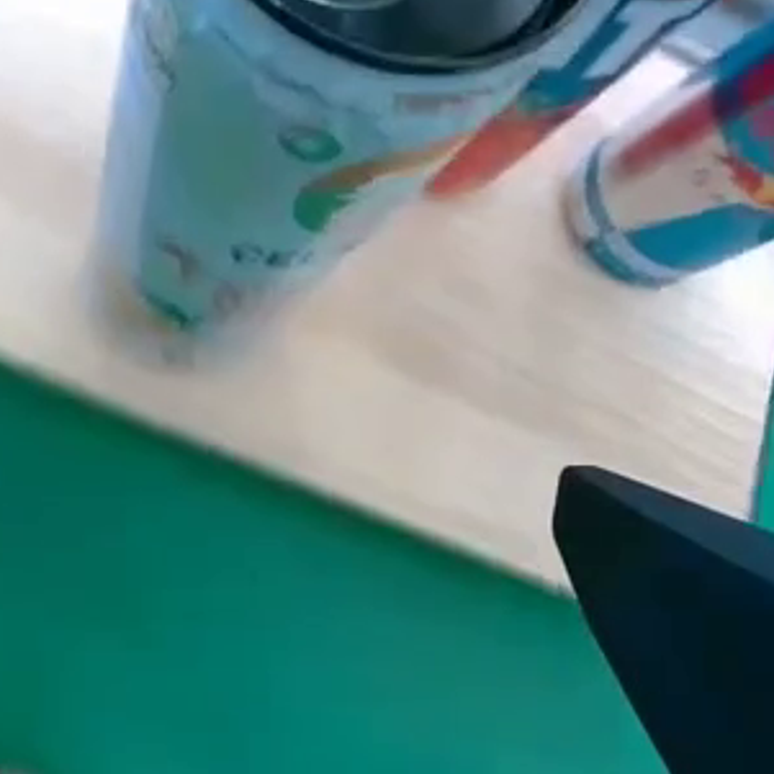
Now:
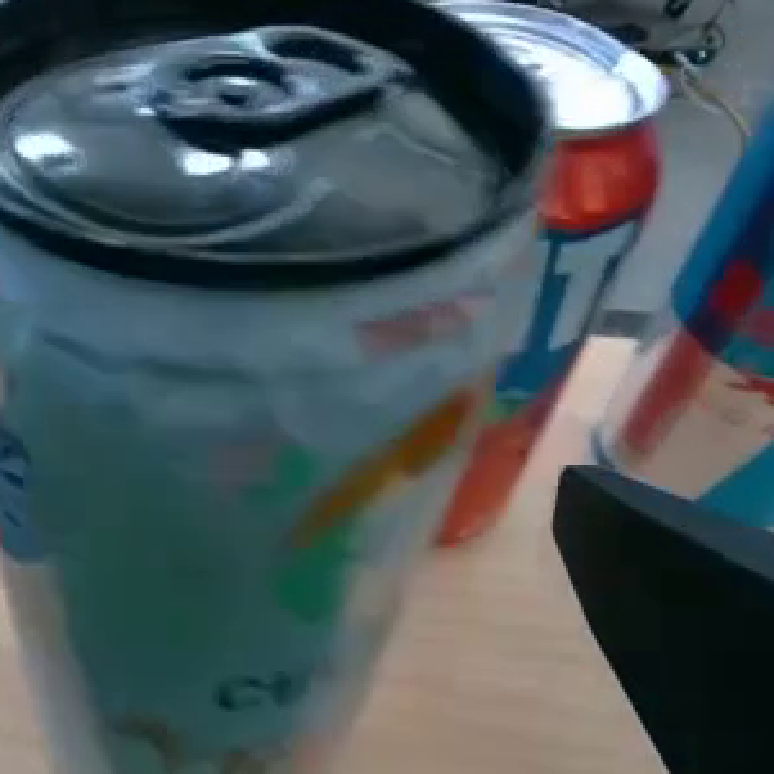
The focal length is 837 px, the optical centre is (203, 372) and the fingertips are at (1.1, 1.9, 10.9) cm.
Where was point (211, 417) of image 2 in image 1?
[292, 109]
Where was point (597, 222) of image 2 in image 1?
out of view
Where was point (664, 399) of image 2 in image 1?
[664, 143]
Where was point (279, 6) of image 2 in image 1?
out of view
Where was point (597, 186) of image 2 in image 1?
out of view
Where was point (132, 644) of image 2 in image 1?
[181, 201]
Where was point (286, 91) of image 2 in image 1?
out of view
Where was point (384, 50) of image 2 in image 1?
out of view
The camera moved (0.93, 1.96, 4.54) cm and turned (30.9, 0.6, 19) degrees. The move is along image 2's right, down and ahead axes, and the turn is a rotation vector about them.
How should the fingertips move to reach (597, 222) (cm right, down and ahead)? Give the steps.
Same point in image 1: out of view, so can't triangulate
Depth by eye ≈ 14.6 cm
Right of the camera = (x − centre x) × depth ÷ focal length = (597 − 203) × 14.6 ÷ 837 = 6.9 cm
Down from the camera = (y − centre y) × depth ÷ focal length = (222 − 372) × 14.6 ÷ 837 = -2.6 cm
From the fingertips = (right, down, depth) − fingertips = (6.9, -2.6, 14.6) − (1.1, 1.9, 10.9) = (5.8, -4.5, 3.7) cm
If I closed now, would that point be between the fingertips? no
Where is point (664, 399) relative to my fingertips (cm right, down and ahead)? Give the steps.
Same point in image 1: (664, 143)
Lens distortion: too large to triangulate
Depth by eye ≈ 20.0 cm
Right of the camera = (x − centre x) × depth ÷ focal length = (664 − 203) × 20.0 ÷ 837 = 11.0 cm
Down from the camera = (y − centre y) × depth ÷ focal length = (399 − 372) × 20.0 ÷ 837 = 0.6 cm
From the fingertips = (right, down, depth) − fingertips = (11.0, 0.6, 20.0) − (1.1, 1.9, 10.9) = (9.9, -1.3, 9.1) cm
If I closed now, would that point be between the fingertips? no
